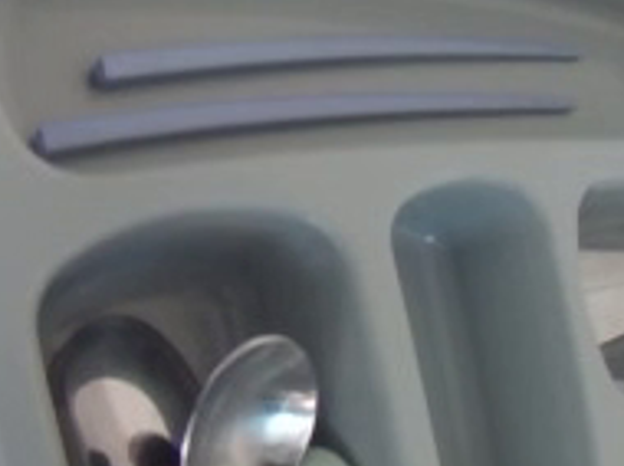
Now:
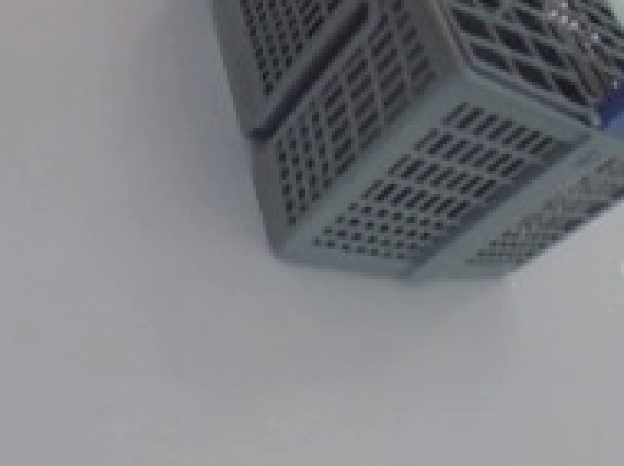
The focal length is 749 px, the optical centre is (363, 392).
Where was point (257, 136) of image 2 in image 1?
out of view
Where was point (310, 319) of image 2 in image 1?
out of view
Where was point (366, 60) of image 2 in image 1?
out of view
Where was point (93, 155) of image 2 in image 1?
out of view
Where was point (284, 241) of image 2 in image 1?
out of view
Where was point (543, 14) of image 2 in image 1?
out of view
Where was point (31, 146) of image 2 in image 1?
out of view
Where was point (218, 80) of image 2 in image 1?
out of view
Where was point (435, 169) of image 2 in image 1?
out of view
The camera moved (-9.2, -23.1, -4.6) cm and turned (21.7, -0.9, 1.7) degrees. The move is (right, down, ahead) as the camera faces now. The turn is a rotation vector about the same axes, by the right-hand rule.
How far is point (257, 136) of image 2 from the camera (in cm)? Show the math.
Same point in image 1: out of view, so can't triangulate
Depth ≈ 30.3 cm
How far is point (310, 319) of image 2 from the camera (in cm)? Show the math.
Same point in image 1: out of view, so can't triangulate
Depth ≈ 29.1 cm
